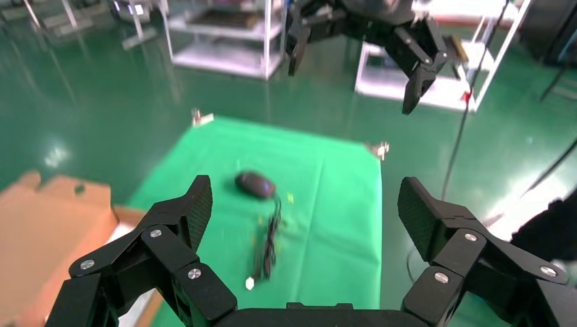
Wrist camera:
- what is distance of the spot at pixel (350,268) to the camera
Round it.
- 24 inches or so.
- What's the camera's distance to the spot at pixel (269,251)? Round it.
- I'd say 25 inches.
- Not the pixel distance, the real one: how far is the spot at pixel (350,268) from the spot at pixel (269,251)? Round it.
- About 7 inches, straight-line.
- How far is the spot at pixel (1,242) from where the picture was taken? Round it.
- Close to 22 inches.
